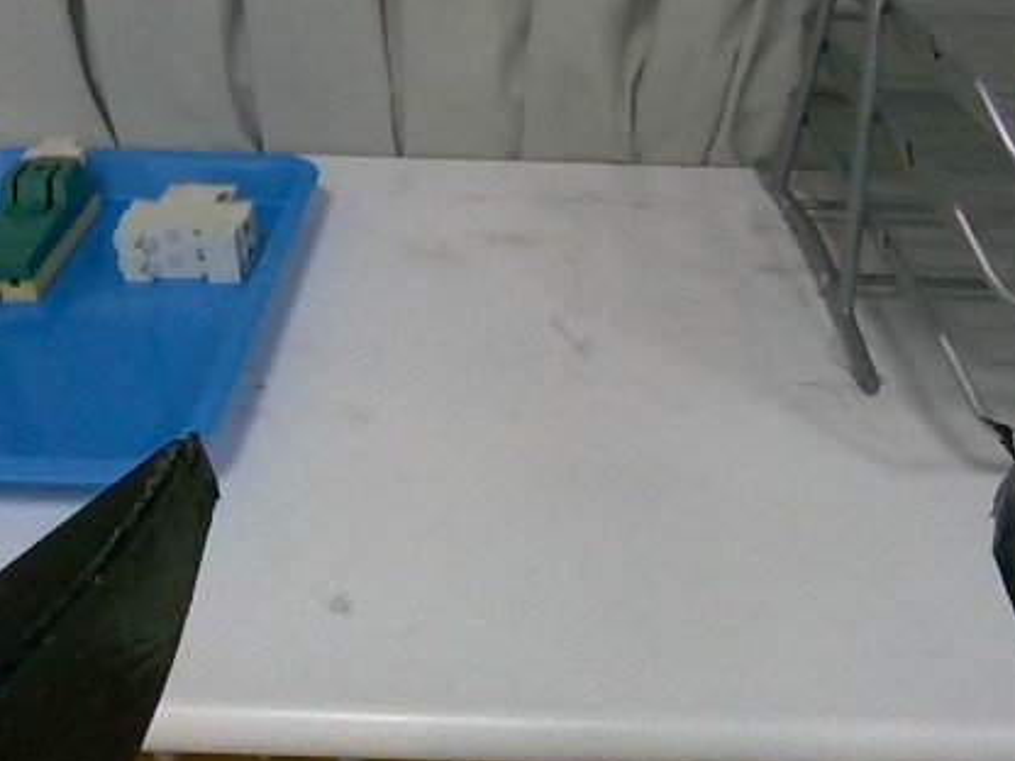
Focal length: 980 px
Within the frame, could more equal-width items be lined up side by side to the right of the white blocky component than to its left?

Yes.

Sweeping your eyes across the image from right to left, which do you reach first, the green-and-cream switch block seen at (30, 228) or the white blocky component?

The white blocky component.

